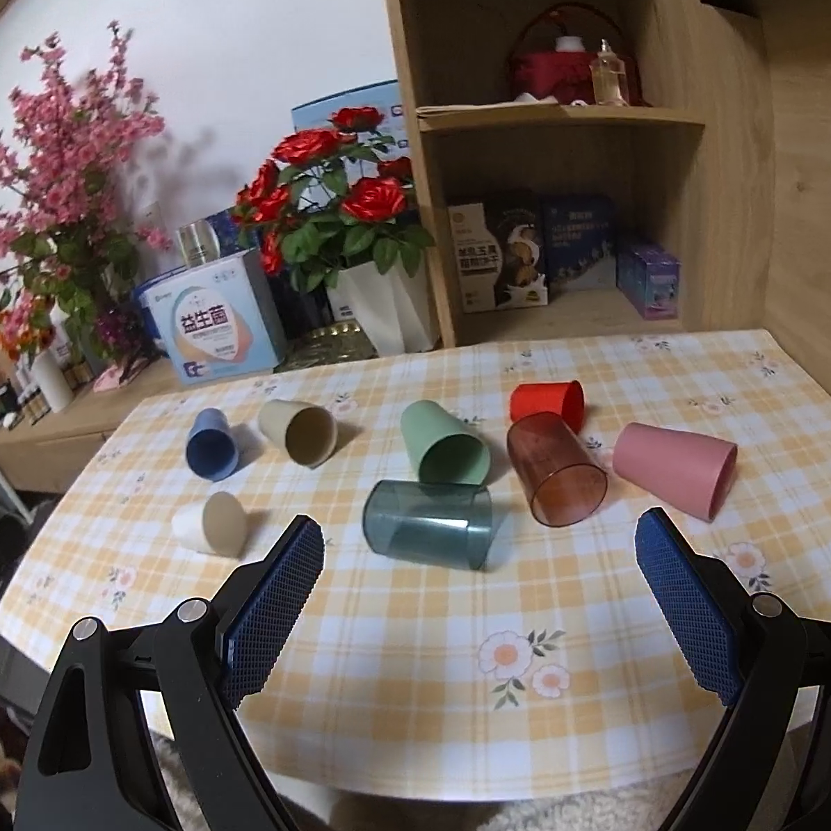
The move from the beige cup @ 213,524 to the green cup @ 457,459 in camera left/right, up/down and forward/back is 229 mm right, 59 mm up and 88 mm forward.
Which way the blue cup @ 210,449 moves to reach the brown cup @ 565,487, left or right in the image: right.
